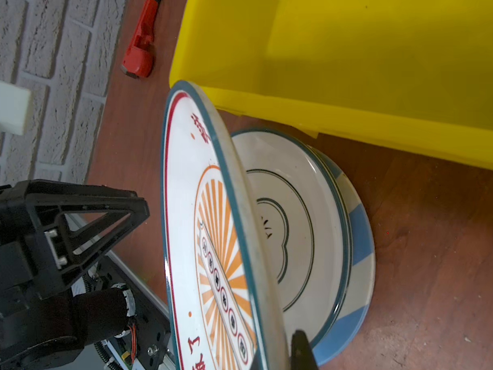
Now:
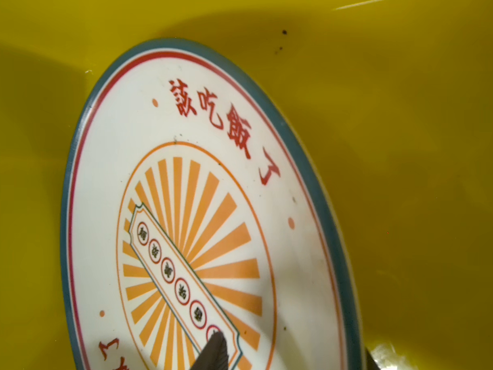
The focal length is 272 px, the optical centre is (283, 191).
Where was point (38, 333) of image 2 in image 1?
[247, 46]
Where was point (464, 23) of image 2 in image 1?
out of view
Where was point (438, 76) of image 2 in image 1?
out of view
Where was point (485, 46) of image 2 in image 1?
out of view
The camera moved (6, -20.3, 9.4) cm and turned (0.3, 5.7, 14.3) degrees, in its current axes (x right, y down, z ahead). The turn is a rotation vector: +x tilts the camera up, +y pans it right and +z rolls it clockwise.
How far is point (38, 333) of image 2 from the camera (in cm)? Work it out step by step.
Match in image 1: (247, 46)
Lens distortion: small, but non-square pixels can throw off triangulation
Estimated depth ~ 17.2 cm
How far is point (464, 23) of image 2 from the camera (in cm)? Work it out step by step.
Match in image 1: out of view, so can't triangulate
Estimated depth ~ 8.8 cm
